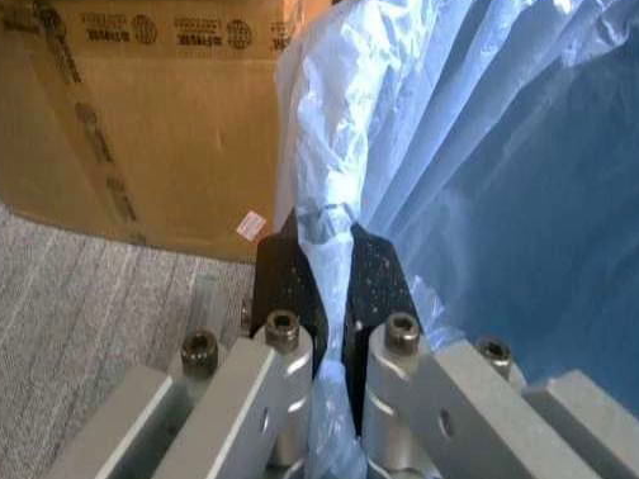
How much distance separates the camera from the crinkly light-blue bag located at (515, 174)?
Answer:
8.7 inches
the depth at the spot at pixel (625, 260)?
Answer:
8.7 inches
Which is the closer of the two, the cardboard box located at (110, 86) or the spot at pixel (95, 208)?
Answer:
The cardboard box located at (110, 86)
In terms of distance from the camera, does the spot at pixel (39, 143) exceed the spot at pixel (360, 9)? Return a boolean.
Answer:
True
